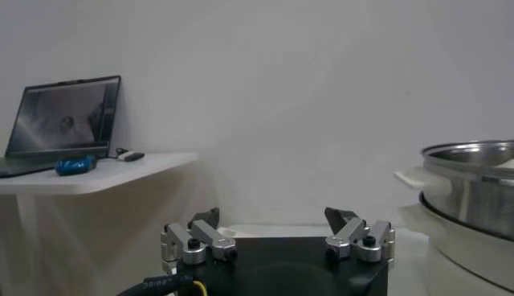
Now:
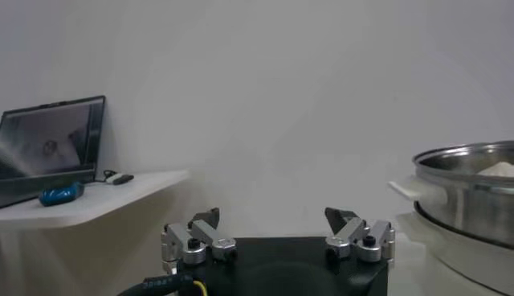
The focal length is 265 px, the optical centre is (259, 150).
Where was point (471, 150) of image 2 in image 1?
[483, 147]
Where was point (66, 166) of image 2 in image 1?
[81, 142]
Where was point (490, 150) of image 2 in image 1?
[502, 147]
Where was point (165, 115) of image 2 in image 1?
[177, 97]
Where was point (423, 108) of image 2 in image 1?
[438, 103]
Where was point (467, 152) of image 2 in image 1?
[478, 148]
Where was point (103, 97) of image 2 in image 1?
[118, 77]
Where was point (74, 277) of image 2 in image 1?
[84, 249]
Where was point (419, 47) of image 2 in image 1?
[439, 40]
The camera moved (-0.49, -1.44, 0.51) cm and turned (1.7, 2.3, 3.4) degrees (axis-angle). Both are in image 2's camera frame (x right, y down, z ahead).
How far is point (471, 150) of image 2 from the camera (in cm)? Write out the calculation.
In image 1: (483, 147)
Lens distortion: small
Without the rotation = (483, 147) rotated by (-1.7, -2.3, -3.4) degrees = (465, 142)
Parallax in y = 142 - 150 = -8 px, too small to triangulate
Depth ≈ 44.4 cm
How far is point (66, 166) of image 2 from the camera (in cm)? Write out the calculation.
In image 1: (81, 142)
Lens distortion: small
Without the rotation = (81, 142) rotated by (-1.7, -2.3, -3.4) degrees = (65, 161)
Parallax in y = 161 - 166 = -5 px, too small to triangulate
Depth ≈ 70.0 cm
